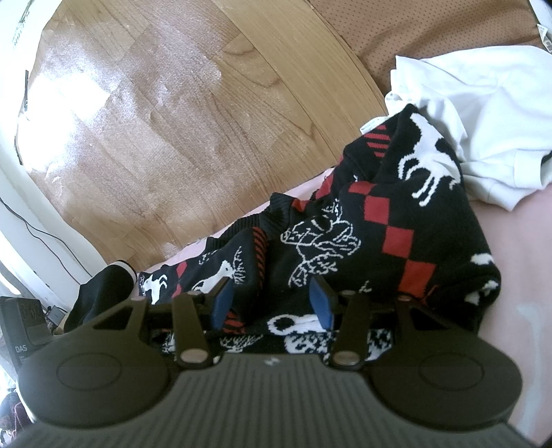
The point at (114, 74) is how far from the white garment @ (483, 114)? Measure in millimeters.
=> 466 millimetres.
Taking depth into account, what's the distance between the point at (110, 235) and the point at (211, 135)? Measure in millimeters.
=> 384 millimetres.
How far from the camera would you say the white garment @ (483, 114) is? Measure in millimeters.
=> 129 millimetres.
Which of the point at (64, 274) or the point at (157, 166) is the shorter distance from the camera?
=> The point at (157, 166).
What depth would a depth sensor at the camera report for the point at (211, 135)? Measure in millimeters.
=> 321 millimetres.
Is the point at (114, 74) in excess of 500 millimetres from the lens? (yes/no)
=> No.
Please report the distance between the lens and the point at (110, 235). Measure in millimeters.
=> 512 millimetres.
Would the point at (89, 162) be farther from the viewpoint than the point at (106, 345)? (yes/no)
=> Yes.
